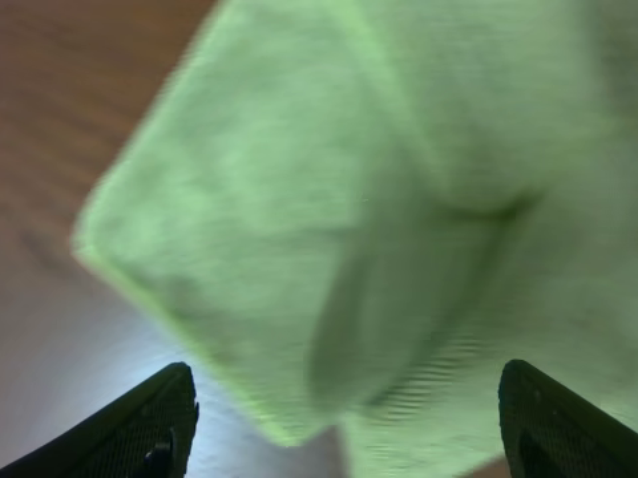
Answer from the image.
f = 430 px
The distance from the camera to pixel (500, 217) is 6.4 inches.
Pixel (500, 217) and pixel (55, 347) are 7.6 inches apart.
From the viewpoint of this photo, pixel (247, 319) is 6.9 inches away.
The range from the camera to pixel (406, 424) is 6.4 inches.
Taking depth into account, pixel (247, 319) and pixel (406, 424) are 2.9 inches apart.
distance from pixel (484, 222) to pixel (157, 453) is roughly 5.2 inches
